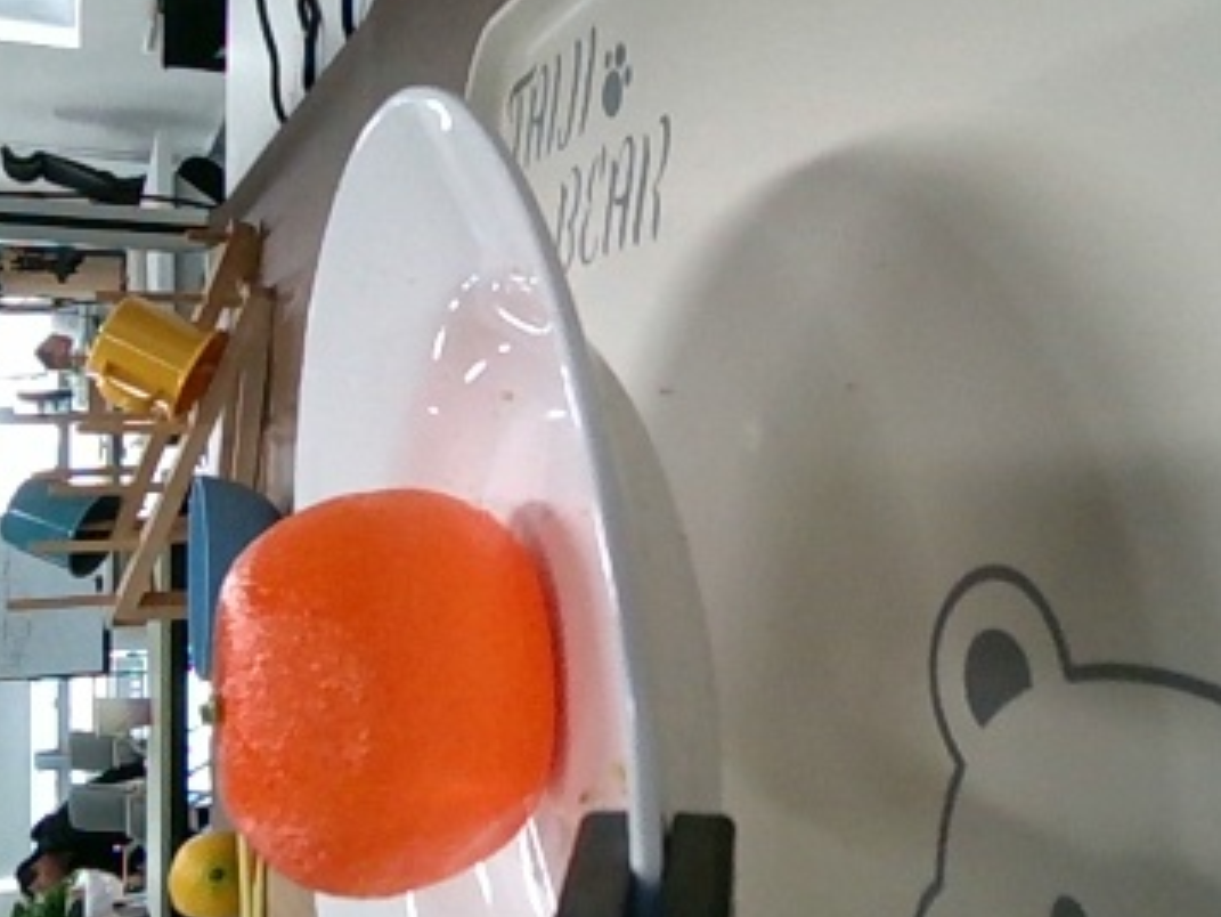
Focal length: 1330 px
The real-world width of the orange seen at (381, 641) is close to 55 mm.
